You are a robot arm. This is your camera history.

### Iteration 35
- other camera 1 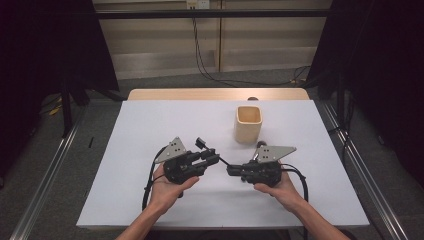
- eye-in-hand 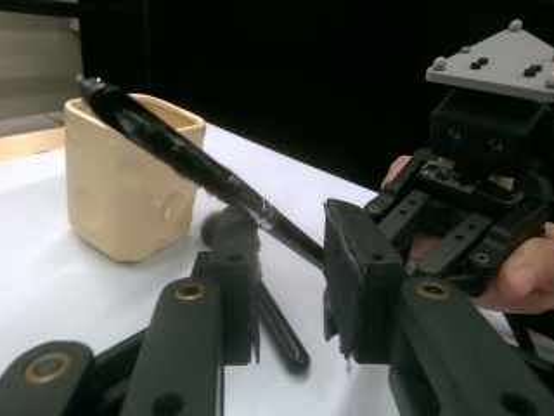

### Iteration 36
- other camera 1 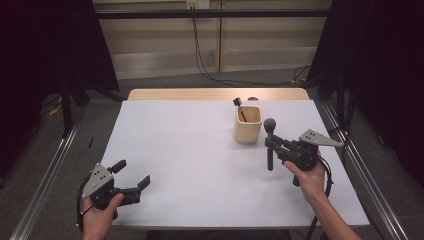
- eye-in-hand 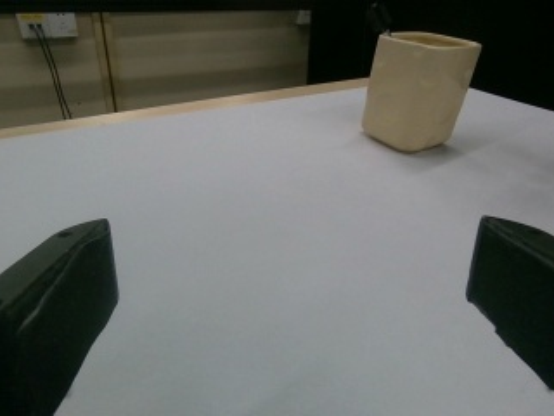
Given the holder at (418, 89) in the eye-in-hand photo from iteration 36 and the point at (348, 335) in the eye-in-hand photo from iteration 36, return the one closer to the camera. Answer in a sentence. The closer one is the point at (348, 335) in the eye-in-hand photo from iteration 36.
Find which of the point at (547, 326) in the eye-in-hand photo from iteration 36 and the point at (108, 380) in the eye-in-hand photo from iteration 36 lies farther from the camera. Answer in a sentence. It's the point at (108, 380) in the eye-in-hand photo from iteration 36.
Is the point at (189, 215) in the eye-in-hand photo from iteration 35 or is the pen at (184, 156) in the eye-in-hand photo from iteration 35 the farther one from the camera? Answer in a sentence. It would be the point at (189, 215) in the eye-in-hand photo from iteration 35.
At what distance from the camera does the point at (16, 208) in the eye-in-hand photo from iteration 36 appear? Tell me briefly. Around 0.269 meters.
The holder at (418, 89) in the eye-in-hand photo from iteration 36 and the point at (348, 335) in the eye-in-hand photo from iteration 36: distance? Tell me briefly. roughly 0.266 meters
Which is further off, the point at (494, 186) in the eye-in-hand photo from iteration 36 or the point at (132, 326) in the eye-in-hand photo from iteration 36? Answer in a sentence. It's the point at (494, 186) in the eye-in-hand photo from iteration 36.
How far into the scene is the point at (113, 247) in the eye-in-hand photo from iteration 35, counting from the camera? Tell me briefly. 0.272 meters or so.
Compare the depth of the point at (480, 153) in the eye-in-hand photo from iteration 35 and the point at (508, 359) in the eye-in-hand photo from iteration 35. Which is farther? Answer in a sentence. The point at (480, 153) in the eye-in-hand photo from iteration 35, it's more distant.
